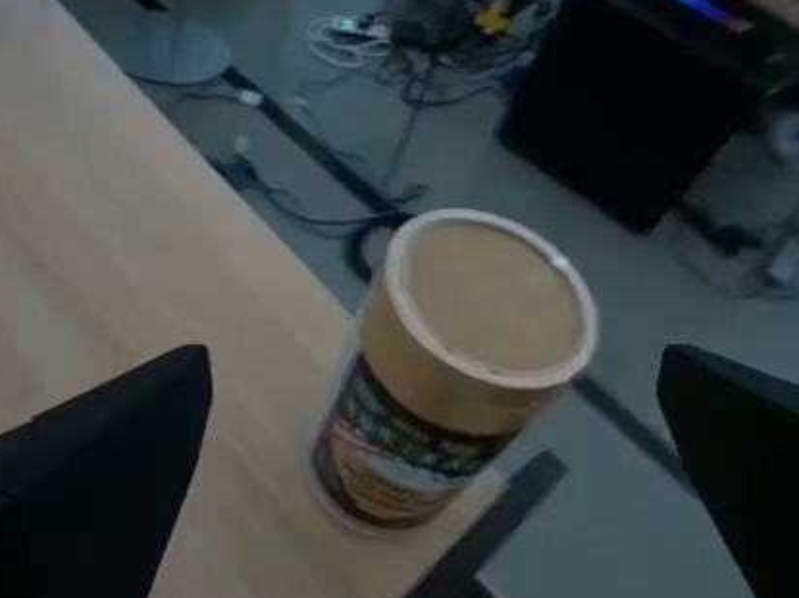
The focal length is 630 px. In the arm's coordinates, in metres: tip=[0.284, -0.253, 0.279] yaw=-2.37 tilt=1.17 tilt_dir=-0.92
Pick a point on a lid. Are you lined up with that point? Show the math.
Lid: pixel (489, 295)
Spot straight below the gripper: below the picture
Error right in the picture ≈ 0.026 m
Error up in the picture ≈ 0.045 m
Picture right, in the arm's axes = (cos(yaw), sin(yaw)) = (cos(-2.37), sin(-2.37)) = (-0.717, -0.697)
Picture up, in the arm's axes = (-sin(yaw), cos(yaw)) = (0.697, -0.717)
Move = error right · picture right + error up · picture up = 0.026 · (-0.717, -0.697) + 0.045 · (0.697, -0.717) = (0.013, -0.050) m
New position = tip + move = (0.284, -0.253) + (0.013, -0.050) = (0.297, -0.303) m
Length of the move = √(0.013² + (-0.050)²) = 0.052 m
Lined up (within 0.02 m)? 0.052 ≥ 0.02, so no
